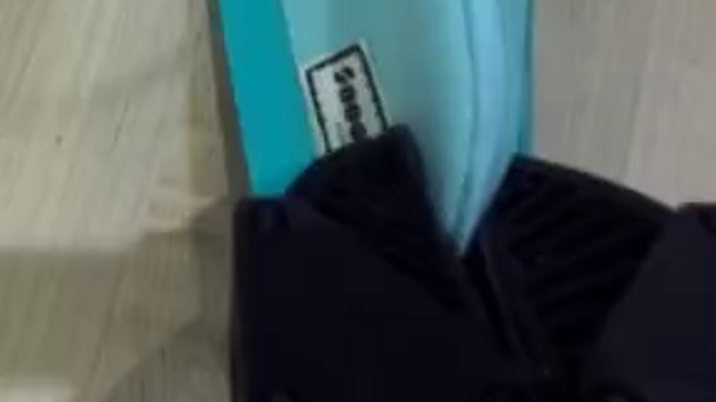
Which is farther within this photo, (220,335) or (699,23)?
(699,23)

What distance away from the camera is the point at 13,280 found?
23.6 centimetres

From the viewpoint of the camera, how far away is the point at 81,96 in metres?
0.248

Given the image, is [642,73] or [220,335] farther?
[642,73]

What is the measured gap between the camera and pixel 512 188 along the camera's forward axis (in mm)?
178

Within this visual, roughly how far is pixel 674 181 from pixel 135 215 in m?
0.170

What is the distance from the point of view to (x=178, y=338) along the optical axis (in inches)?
9.76

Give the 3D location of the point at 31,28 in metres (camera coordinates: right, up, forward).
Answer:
(-0.093, 0.049, 0.246)

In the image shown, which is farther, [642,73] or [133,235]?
[642,73]

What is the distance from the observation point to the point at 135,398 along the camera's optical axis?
242 mm

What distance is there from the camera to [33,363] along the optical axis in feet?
0.770

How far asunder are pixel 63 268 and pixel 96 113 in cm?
4.4

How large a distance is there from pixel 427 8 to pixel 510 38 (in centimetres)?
1.7

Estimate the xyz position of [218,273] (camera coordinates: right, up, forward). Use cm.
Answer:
(-3.9, -2.0, 25.4)

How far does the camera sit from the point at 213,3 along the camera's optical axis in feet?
0.869

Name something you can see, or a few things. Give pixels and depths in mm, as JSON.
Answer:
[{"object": "small white label", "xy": [348, 103], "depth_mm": 203}]

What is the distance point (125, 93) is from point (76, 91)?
1.4 cm

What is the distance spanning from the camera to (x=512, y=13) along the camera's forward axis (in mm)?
184
